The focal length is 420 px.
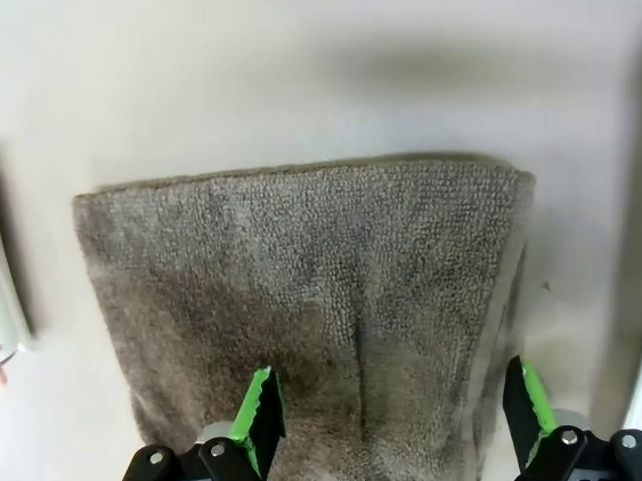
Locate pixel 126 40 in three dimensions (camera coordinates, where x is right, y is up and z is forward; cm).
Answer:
(-7.5, 7.9, 13.7)

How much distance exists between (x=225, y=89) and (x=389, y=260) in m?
0.08

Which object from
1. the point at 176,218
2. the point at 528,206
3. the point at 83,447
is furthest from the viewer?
the point at 83,447

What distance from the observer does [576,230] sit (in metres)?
0.12

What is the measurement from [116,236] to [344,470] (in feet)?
0.42

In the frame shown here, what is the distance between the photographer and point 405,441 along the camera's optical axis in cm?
13.9

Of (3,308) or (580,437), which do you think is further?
(3,308)

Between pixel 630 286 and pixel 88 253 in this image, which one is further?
pixel 88 253

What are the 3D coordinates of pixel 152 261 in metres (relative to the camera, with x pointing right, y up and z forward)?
(-0.061, -0.007, 0.143)

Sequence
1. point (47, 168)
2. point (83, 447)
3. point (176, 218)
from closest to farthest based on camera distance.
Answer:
point (176, 218)
point (47, 168)
point (83, 447)

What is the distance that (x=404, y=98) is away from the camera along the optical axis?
123mm

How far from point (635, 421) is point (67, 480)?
0.36 meters

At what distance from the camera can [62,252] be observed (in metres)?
0.17

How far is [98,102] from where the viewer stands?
5.74 inches

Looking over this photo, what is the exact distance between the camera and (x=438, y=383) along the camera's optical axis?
13.1 centimetres

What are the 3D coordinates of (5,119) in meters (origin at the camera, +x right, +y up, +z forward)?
(-0.157, 0.063, 0.159)

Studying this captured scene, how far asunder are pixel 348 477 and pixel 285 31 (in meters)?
0.17

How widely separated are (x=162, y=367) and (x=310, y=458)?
0.07m

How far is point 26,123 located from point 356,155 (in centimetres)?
15.5

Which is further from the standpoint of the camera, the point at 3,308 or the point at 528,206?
the point at 3,308

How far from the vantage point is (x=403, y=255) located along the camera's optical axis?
0.12 meters

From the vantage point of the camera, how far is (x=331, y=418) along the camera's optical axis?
5.70 inches

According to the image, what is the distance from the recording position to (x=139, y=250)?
14.3cm
